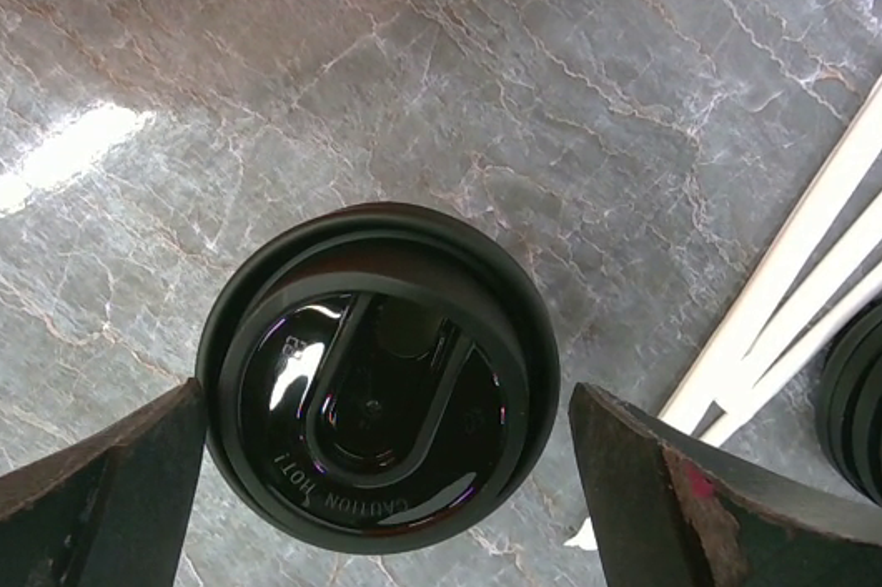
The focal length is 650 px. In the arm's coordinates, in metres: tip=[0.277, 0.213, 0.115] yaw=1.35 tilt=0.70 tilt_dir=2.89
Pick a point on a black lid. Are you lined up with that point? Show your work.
Black lid: at (380, 376)
Spot straight below the gripper: (388, 403)
Offset right in the image ≈ -0.002 m
Offset up in the image ≈ 0.006 m
Image right, in the arm's axes = (cos(yaw), sin(yaw)) = (cos(1.35), sin(1.35)) = (0.219, 0.976)
Image up, in the arm's axes = (-sin(yaw), cos(yaw)) = (-0.976, 0.219)
Move = offset right × image right + offset up × image up = -0.002 × (0.219, 0.976) + 0.006 × (-0.976, 0.219) = (-0.006, -0.001) m
New position = tip + move = (0.277, 0.213) + (-0.006, -0.001) = (0.271, 0.212) m
Distance to move = √((-0.006)² + (-0.001)²) = 0.006 m
Lined up (within 0.02 m)? 0.006 < 0.02, so yes
